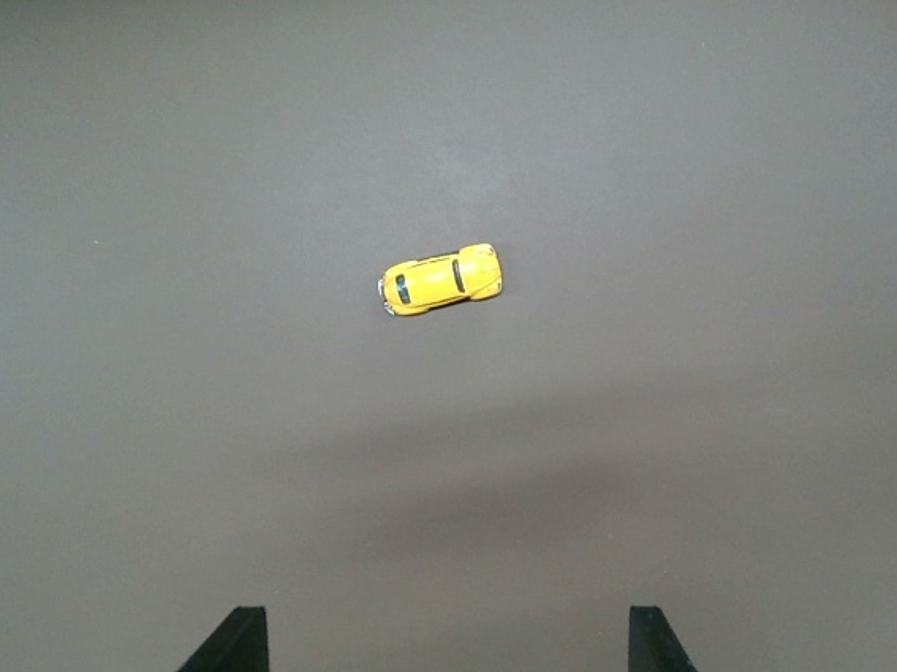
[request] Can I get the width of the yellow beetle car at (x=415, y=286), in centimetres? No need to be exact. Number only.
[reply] 4
